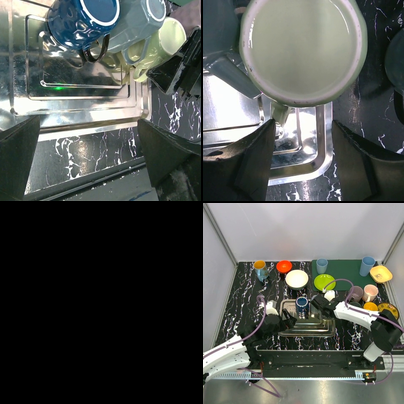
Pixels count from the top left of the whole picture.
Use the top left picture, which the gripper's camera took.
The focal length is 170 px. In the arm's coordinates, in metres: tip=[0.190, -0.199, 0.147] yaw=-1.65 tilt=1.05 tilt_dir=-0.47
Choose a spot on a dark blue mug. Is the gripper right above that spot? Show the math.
Dark blue mug: at (83, 15)
Where the gripper would land: (41, 116)
Offset right in the picture ~ 0.023 m
Offset up in the picture ~ 0.132 m
Picture right, in the arm's axes = (cos(yaw), sin(yaw)) = (cos(-1.65), sin(-1.65)) = (-0.079, -0.997)
Picture up, in the arm's axes = (-sin(yaw), cos(yaw)) = (0.997, -0.079)
Move = offset right * picture right + offset up * picture up = 0.023 * (-0.079, -0.997) + 0.132 * (0.997, -0.079) = (0.130, -0.033) m
Target = tip + move = (0.190, -0.199) + (0.130, -0.033) = (0.320, -0.232) m
Length of the move = sqrt(0.130**2 + (-0.033)**2) = 0.134 m
Lined up (within 0.02 m)? 0.134 >= 0.02, so no
